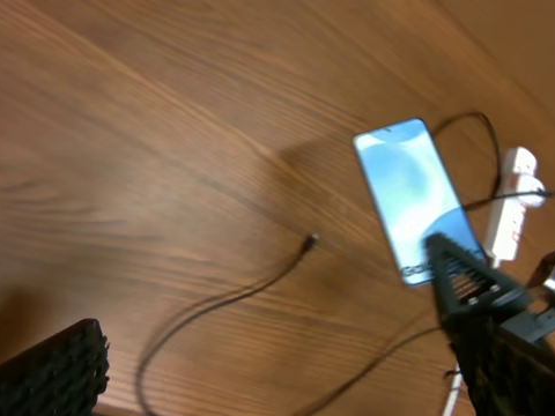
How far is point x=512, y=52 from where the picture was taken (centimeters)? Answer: 67.0
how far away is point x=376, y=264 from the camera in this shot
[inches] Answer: 22.7
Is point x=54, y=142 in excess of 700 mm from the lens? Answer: Nope.
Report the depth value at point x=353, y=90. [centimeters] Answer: 55.6
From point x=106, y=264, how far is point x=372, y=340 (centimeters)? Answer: 39.9
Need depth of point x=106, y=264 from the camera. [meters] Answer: 0.420
